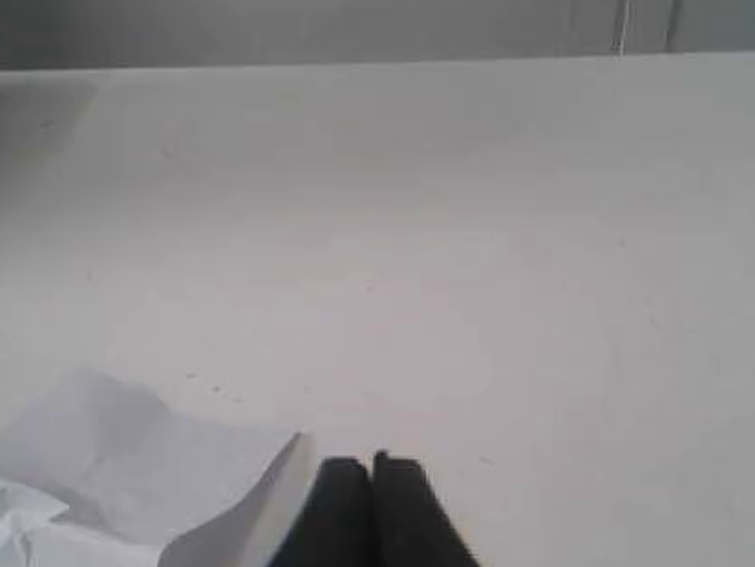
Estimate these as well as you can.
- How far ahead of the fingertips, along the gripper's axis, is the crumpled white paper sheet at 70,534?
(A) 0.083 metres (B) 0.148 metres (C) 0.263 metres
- (B) 0.148 metres
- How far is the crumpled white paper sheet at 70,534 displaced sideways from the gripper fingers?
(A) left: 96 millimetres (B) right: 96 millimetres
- (A) left: 96 millimetres
